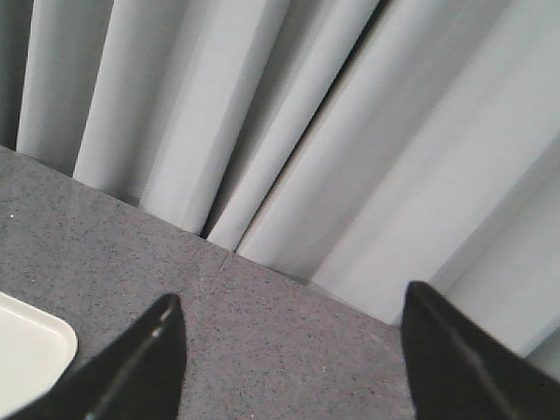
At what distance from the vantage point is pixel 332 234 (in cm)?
68.9

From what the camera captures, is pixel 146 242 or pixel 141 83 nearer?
pixel 141 83

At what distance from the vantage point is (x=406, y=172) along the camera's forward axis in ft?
1.984

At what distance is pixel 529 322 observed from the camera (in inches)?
25.49

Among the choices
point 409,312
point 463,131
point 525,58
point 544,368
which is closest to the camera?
point 409,312

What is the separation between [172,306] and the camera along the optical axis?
104 millimetres

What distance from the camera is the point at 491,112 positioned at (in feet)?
1.734

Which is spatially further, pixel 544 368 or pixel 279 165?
pixel 544 368

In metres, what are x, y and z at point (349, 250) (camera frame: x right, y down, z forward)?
(0.095, 0.055, 0.692)

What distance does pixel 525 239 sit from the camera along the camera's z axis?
2.005ft

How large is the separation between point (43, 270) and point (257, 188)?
25.4 cm

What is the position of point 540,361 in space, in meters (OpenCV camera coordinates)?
(0.367, 0.213, 0.722)

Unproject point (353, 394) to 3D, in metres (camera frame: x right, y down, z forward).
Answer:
(0.084, 0.211, 0.590)

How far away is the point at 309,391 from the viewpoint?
57.0 centimetres

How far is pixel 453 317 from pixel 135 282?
53.8 centimetres

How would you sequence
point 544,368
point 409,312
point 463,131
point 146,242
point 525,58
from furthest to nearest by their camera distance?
point 544,368 → point 146,242 → point 463,131 → point 525,58 → point 409,312

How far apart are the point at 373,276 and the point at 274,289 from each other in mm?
137

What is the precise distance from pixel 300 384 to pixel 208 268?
7.11 inches

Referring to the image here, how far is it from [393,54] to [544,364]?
500mm

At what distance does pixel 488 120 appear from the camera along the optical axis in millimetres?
533

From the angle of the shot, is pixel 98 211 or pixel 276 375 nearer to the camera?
pixel 276 375

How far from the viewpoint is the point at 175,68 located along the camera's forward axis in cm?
58.5

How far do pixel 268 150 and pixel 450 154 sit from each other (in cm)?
20.8
